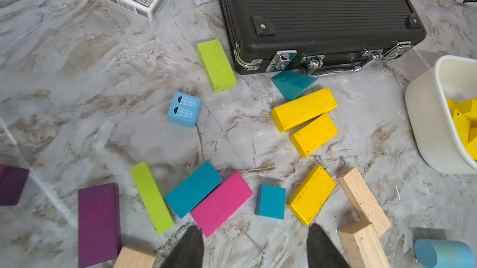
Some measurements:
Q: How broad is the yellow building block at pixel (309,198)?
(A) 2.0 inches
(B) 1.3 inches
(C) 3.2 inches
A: (B) 1.3 inches
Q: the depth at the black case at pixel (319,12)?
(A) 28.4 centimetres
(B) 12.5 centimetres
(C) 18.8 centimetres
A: (A) 28.4 centimetres
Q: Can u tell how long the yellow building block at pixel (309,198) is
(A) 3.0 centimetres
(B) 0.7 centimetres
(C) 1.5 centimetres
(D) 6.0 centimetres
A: (D) 6.0 centimetres
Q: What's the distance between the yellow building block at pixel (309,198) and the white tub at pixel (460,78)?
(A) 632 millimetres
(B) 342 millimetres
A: (B) 342 millimetres
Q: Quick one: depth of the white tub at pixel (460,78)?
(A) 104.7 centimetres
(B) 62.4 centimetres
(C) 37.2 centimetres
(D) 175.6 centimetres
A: (C) 37.2 centimetres
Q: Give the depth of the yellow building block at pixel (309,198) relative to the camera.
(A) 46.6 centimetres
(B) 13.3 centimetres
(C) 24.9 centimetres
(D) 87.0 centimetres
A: (C) 24.9 centimetres
